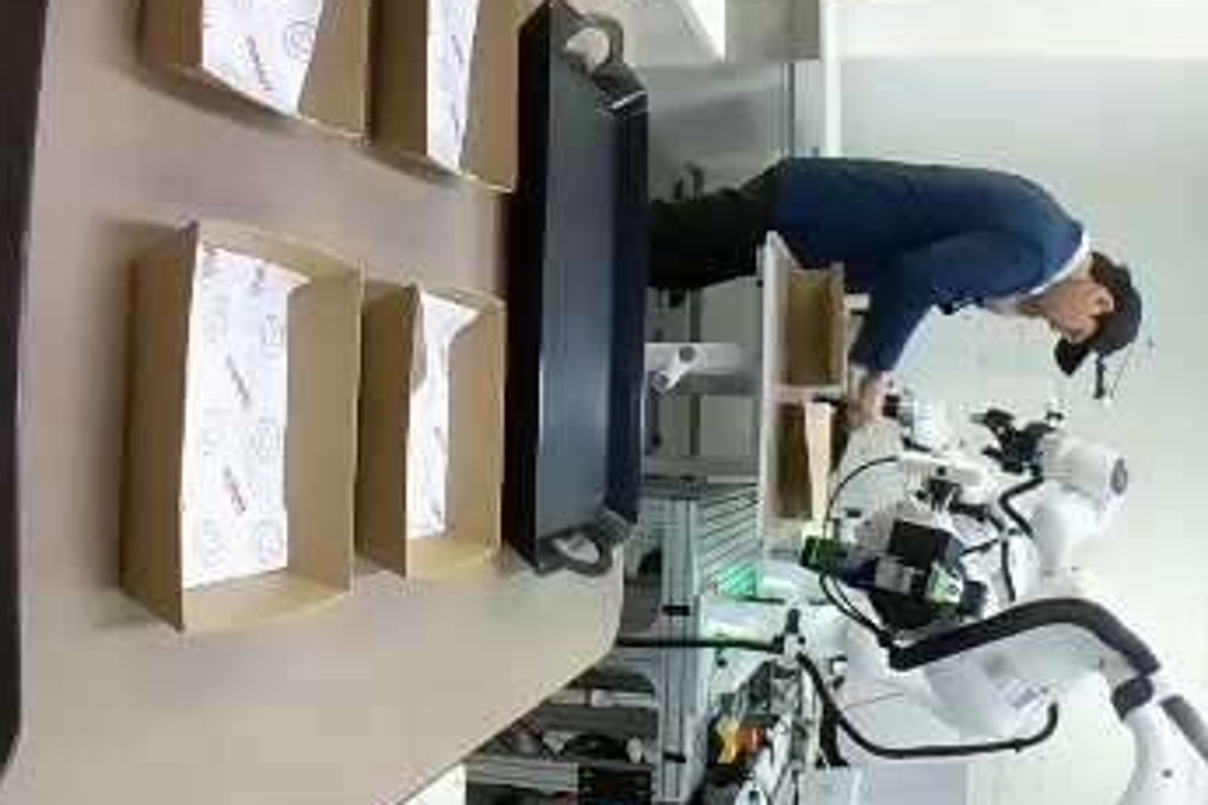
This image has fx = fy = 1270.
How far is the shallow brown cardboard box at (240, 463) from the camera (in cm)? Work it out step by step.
Physical span: about 15.6 cm
Edge pixels: (234, 626), (249, 227)
Span in the image = sqrt((249 - 234)^2 + (626 - 227)^2) = 399 px
Depth = focal length * physical span / span in the image = 1270 * 15.6 / 399 = 49.7 cm
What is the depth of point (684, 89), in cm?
414.1
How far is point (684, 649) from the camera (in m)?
2.432
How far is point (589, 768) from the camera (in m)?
2.523
